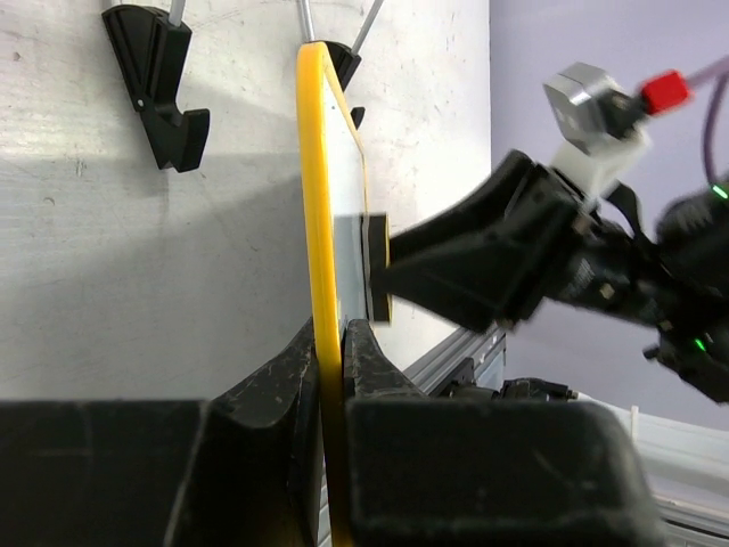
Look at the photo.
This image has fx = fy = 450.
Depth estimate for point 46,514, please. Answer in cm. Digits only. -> 3
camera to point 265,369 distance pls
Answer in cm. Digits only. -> 10
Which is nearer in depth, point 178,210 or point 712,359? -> point 178,210
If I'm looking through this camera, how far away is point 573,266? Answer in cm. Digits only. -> 26
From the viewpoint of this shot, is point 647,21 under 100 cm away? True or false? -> true
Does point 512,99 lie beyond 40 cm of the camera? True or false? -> true
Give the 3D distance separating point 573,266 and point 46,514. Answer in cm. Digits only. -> 28
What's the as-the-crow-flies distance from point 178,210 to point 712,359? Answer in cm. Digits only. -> 33
